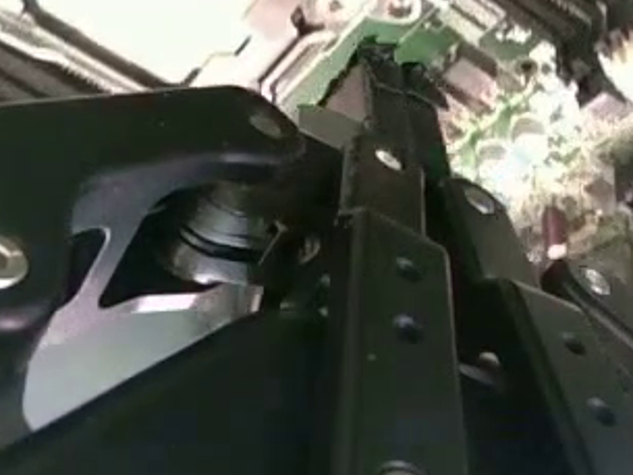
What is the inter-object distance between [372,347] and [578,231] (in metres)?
0.153

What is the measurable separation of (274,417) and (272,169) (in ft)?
0.132

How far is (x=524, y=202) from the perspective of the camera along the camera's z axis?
0.705 feet

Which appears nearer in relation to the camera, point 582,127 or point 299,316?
point 299,316

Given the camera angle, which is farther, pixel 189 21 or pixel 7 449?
pixel 189 21

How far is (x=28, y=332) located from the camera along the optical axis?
0.230 ft

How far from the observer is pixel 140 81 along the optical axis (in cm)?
19.7

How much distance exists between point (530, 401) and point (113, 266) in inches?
1.94

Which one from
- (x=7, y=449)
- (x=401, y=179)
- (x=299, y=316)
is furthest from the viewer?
(x=401, y=179)

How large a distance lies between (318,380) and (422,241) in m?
0.026

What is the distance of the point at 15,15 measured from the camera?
18.8 centimetres

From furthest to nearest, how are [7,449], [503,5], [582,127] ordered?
[582,127] → [503,5] → [7,449]

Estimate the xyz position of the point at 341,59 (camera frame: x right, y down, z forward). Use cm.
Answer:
(0.6, -4.0, 18.3)

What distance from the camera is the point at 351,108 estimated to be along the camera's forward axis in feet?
0.483

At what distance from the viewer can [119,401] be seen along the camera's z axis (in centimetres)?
7.0

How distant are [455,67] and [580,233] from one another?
2.65 inches

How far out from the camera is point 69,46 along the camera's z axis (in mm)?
194

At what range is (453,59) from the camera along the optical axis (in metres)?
0.177

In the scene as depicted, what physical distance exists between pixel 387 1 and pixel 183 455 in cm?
12.5

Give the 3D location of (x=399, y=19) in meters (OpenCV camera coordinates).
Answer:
(0.018, -0.047, 0.174)

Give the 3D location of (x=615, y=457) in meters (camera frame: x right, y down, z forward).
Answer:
(0.028, 0.020, 0.078)

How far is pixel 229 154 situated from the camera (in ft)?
0.331

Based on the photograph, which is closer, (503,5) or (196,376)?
(196,376)
